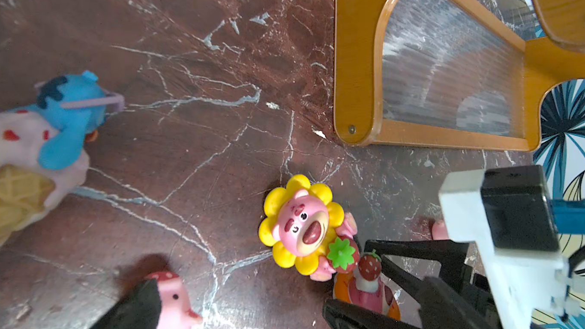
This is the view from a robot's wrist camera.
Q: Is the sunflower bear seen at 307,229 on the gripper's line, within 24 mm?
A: No
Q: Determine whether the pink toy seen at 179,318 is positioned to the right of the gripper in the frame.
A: No
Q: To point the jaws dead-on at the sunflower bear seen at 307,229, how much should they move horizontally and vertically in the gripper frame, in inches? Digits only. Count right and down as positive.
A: (0.5, 1.9)
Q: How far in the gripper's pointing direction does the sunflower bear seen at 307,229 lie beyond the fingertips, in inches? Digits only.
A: 2.9
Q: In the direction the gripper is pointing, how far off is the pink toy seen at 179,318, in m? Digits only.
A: 0.022
